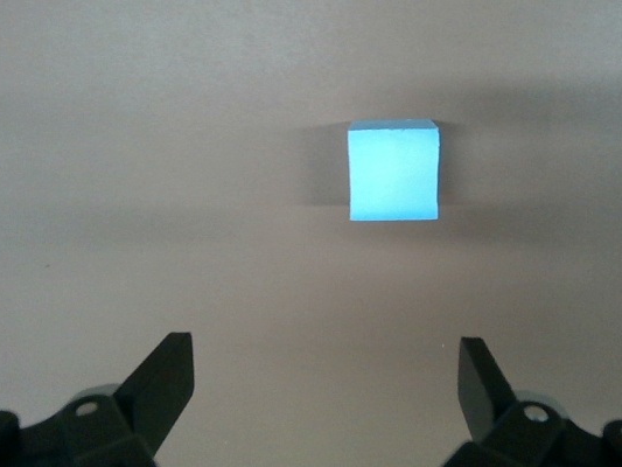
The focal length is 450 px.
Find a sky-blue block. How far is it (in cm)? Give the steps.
Location: (393, 154)
Opposite edges: (349, 169), (438, 169)
Apparent size = 438 - 349 = 89 px
Real size ≈ 5.7 cm
Depth = focal length · real size / apparent size = 450 · 5.7 / 89 = 28.8 cm
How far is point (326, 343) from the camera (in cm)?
39.6
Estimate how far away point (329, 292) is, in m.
0.383
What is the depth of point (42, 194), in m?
0.373
